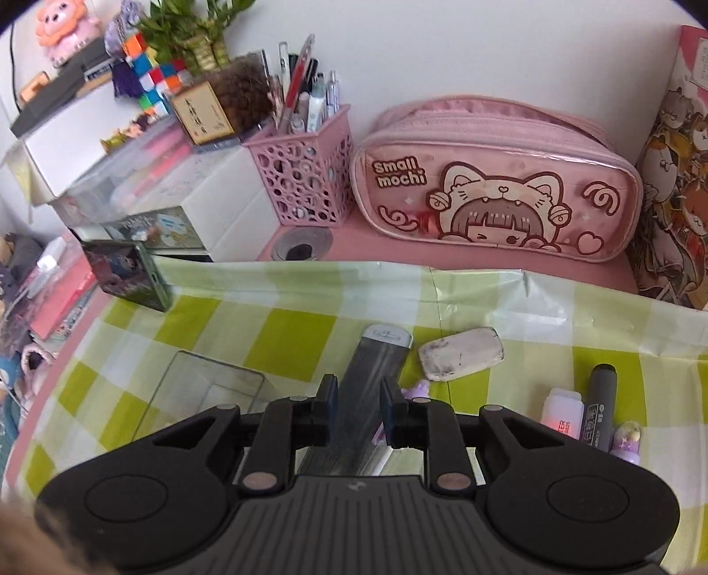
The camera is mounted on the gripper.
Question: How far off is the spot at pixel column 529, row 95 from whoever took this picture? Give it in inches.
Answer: 7.9

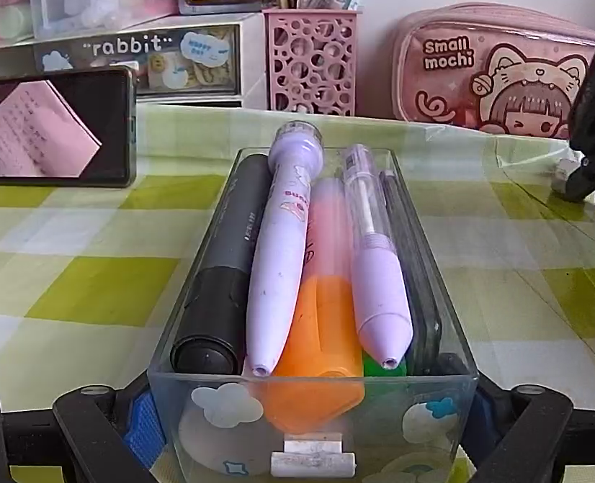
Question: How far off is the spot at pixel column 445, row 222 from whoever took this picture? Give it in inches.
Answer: 10.8

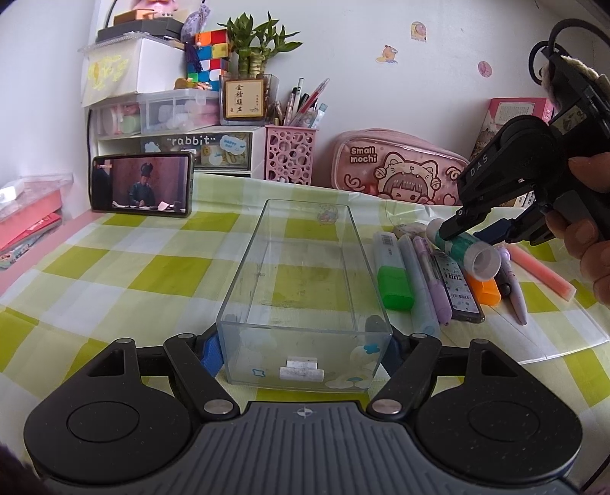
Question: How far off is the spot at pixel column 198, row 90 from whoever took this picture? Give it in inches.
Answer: 10.7

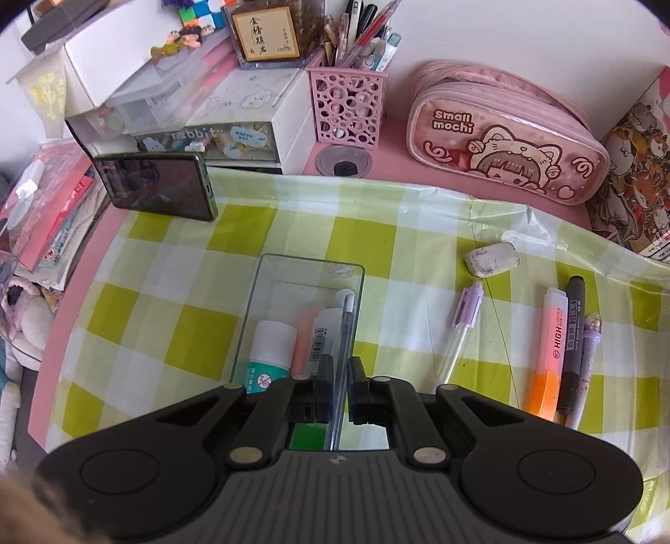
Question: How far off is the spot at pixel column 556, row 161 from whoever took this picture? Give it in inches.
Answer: 8.9

